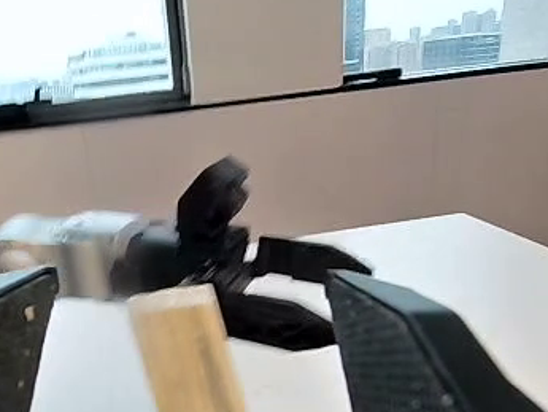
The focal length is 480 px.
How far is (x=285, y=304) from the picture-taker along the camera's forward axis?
0.809ft

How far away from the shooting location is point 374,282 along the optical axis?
94 mm

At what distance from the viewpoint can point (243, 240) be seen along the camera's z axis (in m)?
0.29

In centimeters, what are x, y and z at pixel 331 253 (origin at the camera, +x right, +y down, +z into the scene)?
(3.7, 3.2, 32.6)

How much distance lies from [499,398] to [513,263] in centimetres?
74.1

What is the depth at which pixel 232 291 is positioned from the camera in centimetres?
26.0

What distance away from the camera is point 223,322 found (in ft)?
0.82

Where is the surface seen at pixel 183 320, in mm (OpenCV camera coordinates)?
(-36, 45, 184)

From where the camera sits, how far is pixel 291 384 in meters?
0.47

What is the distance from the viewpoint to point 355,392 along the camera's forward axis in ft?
0.30

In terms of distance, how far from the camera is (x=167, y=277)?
0.27m

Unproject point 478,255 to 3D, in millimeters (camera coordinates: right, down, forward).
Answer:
(304, 76, 766)

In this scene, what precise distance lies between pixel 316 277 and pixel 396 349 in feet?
0.82

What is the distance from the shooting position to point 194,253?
0.27 metres
